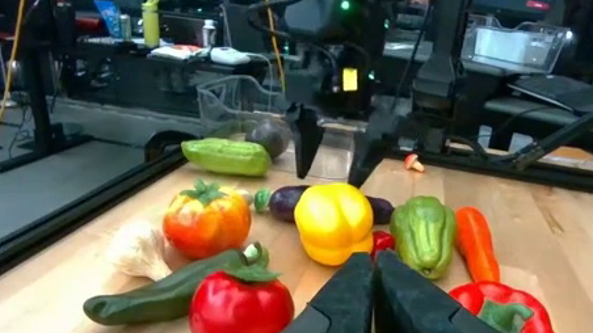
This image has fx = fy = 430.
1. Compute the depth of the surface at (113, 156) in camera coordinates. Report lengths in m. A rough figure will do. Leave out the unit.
3.1
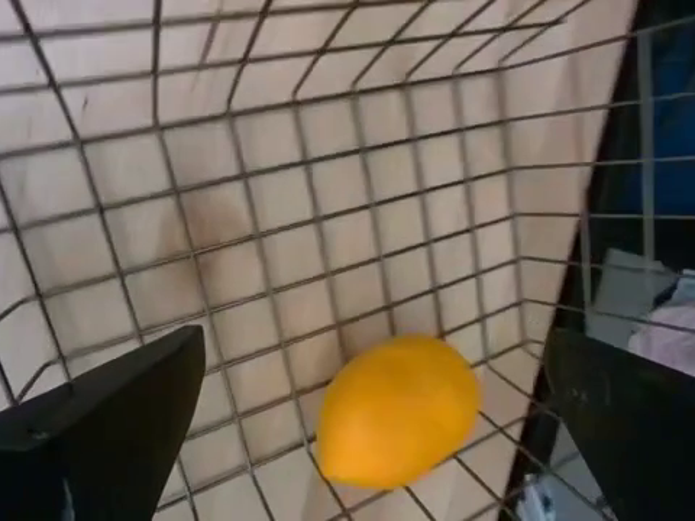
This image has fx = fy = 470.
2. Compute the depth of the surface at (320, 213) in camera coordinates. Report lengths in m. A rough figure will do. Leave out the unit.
0.2
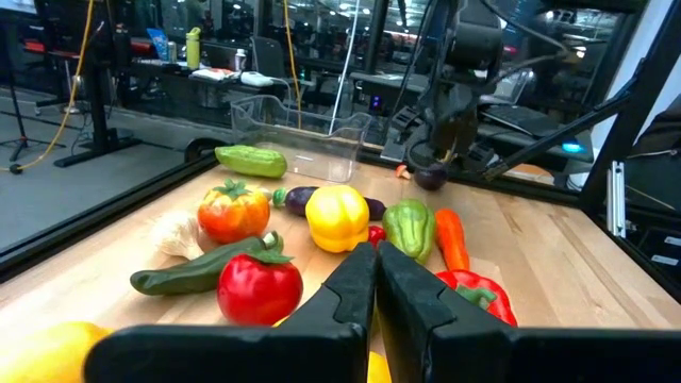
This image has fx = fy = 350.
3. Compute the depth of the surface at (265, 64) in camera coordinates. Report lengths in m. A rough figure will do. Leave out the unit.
2.5
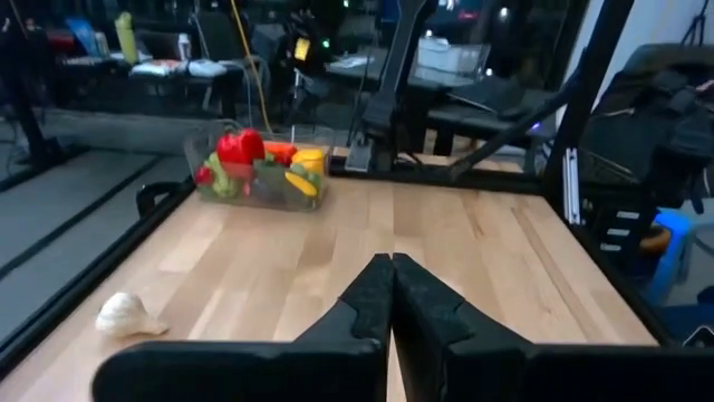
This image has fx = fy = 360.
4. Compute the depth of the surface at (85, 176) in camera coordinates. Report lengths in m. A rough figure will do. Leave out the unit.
2.4
